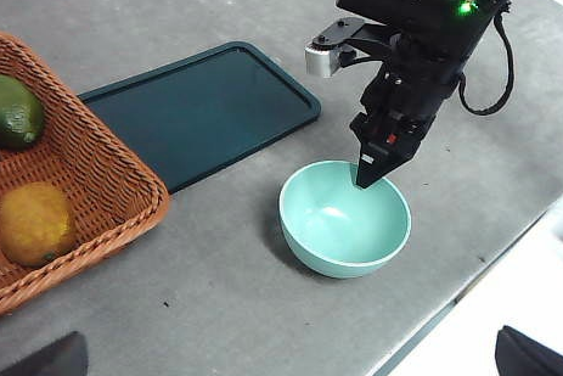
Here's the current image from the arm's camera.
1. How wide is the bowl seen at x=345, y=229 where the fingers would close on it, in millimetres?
119 mm
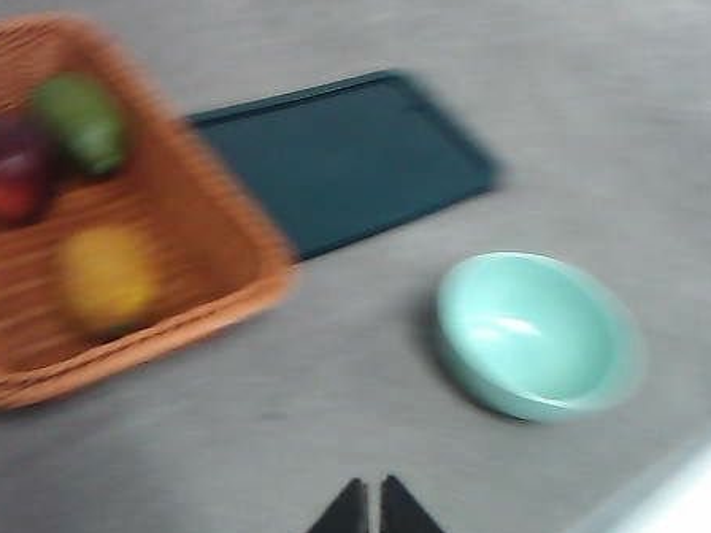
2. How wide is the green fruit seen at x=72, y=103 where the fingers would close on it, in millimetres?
47 mm
